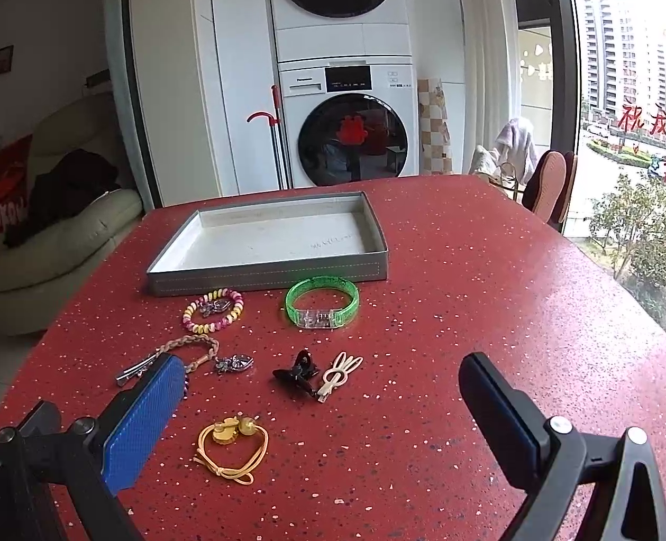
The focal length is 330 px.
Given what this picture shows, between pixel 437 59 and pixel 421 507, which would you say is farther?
pixel 437 59

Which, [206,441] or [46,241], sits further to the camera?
[46,241]

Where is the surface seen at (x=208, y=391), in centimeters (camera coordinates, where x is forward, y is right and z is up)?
(24.4, -10.3, -10.2)

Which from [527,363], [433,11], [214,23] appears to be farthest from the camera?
[433,11]

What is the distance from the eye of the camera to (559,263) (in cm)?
35.7

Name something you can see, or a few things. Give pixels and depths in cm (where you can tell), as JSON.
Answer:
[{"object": "yellow hair tie", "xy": [231, 447]}, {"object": "grey tray", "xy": [271, 267], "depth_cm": 35.0}, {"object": "red table", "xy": [488, 304], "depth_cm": 30.9}, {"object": "stacked washers", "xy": [345, 82], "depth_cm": 122.1}]

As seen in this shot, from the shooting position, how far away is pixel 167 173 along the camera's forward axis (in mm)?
1103

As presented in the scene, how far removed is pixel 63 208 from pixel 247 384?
1294 millimetres

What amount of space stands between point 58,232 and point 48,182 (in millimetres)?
352

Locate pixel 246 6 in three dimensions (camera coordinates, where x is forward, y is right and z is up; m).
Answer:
(1.018, -0.358, 1.136)

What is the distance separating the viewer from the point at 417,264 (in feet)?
1.28

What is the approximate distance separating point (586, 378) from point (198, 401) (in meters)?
0.33

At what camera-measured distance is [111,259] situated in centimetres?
47.4

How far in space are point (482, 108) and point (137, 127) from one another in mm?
1388

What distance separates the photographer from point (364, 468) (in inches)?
7.21

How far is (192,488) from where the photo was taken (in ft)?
0.55

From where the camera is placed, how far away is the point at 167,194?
3.772ft

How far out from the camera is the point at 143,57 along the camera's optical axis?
2.780 ft
